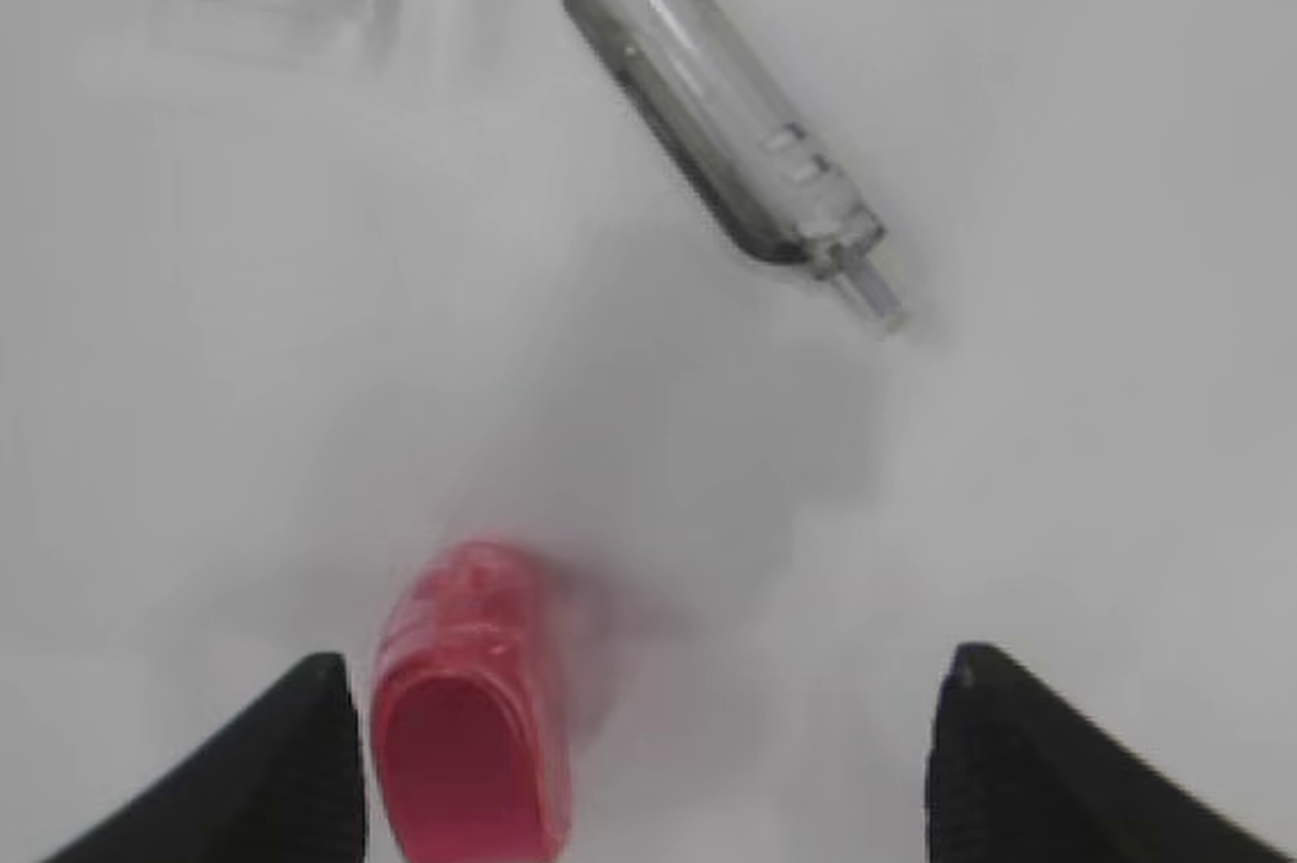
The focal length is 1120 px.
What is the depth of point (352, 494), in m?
0.156
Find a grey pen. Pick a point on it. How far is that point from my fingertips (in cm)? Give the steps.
Where the fingertips would meet: at (638, 682), depth ≈ 12.1 cm
Grey pen: at (719, 111), depth ≈ 13.8 cm
Forward = object depth − fingertip depth = 13.8 − 12.1 = 1.7 cm
Right of the fingertips ≈ 1.0 cm
Down from the fingertips ≈ -6.6 cm
Straight-line distance = √(forward² + right² + down²) = √(1.7² + 1.0² + (-6.6)²) = 6.9 cm
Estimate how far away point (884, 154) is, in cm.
14.8
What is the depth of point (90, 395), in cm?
15.3
